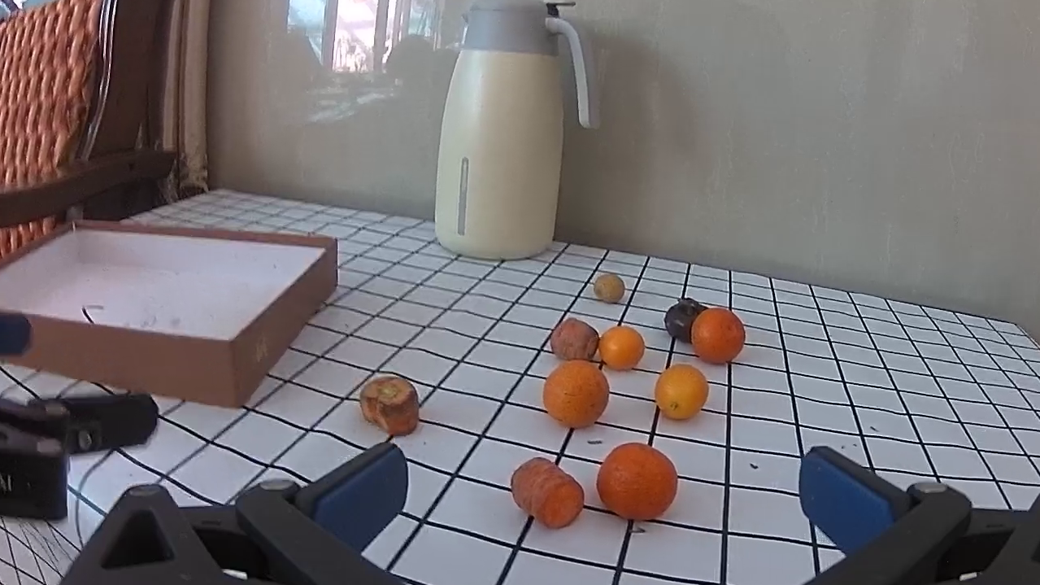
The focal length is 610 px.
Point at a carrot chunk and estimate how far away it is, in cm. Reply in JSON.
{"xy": [546, 491], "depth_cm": 27.5}
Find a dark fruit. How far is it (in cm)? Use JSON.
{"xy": [683, 320], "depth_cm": 49.7}
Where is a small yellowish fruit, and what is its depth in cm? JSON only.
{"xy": [608, 285], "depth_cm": 55.9}
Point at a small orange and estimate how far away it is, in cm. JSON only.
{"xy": [622, 347], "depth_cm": 43.6}
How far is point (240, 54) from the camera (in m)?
0.772
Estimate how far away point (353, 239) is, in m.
0.653
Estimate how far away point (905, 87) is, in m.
0.621
